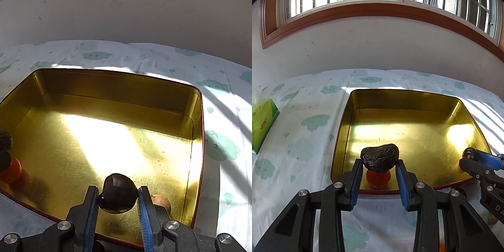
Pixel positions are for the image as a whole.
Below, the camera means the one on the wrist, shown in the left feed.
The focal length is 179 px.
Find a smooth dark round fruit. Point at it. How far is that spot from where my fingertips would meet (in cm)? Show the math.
Where the fingertips would meet: pixel (118, 194), depth: about 12.9 cm
Smooth dark round fruit: pixel (117, 193), depth: about 10.9 cm
Forward = object depth - fingertip depth = 10.9 - 12.9 = -2.0 cm
Right of the fingertips: about -0.1 cm
Down from the fingertips: about -0.6 cm
Total distance = sqrt(forward^2 + right^2 + down^2) = sqrt((-2.0)^2 + (-0.1)^2 + (-0.6)^2) = 2.1 cm
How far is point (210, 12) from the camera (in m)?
0.331
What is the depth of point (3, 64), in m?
0.392
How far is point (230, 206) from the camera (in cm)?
14.8
